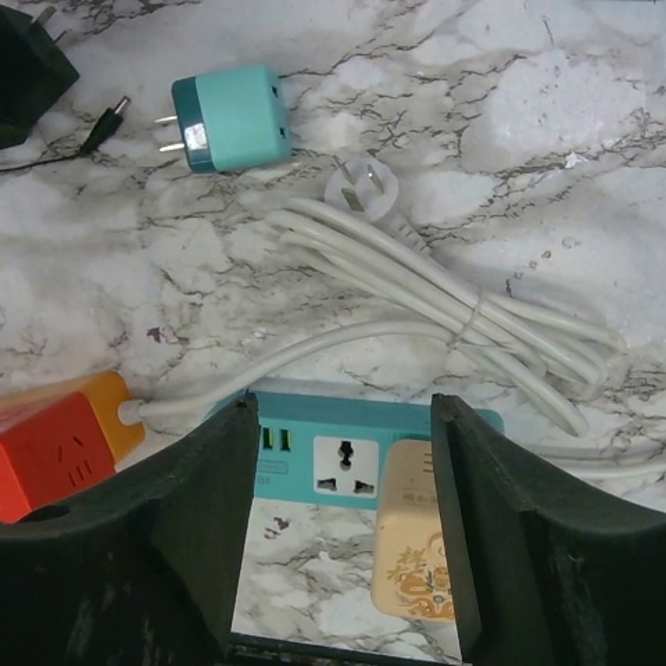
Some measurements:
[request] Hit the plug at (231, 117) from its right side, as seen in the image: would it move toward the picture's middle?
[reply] No
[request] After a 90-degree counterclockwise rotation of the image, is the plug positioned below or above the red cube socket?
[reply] Above
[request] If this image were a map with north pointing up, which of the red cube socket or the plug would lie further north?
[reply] The plug
